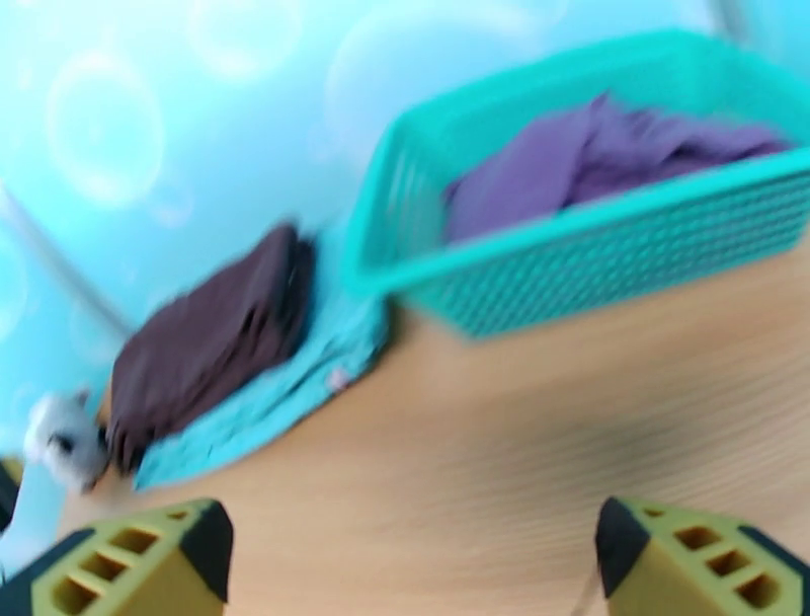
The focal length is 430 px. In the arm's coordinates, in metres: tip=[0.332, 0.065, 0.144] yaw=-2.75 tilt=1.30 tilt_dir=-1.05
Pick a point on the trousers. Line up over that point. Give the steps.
Trousers: at (209, 339)
Spot straight below the gripper: (540, 589)
Error right in the image ≈ -0.252 m
Error up in the image ≈ 0.219 m
Image right, in the arm's axes = (cos(yaw), sin(yaw)) = (cos(-2.75), sin(-2.75)) = (-0.924, -0.382)
Image up, in the arm's axes = (-sin(yaw), cos(yaw)) = (0.382, -0.924)
Move = error right × image right + error up × image up = -0.252 × (-0.924, -0.382) + 0.219 × (0.382, -0.924) = (0.317, -0.106) m
New position = tip + move = (0.332, 0.065) + (0.317, -0.106) = (0.649, -0.041) m
Distance to move = √(0.317² + (-0.106)²) = 0.334 m
Lined up to begin with (within 0.02 m)? 0.334 ≥ 0.02, so no
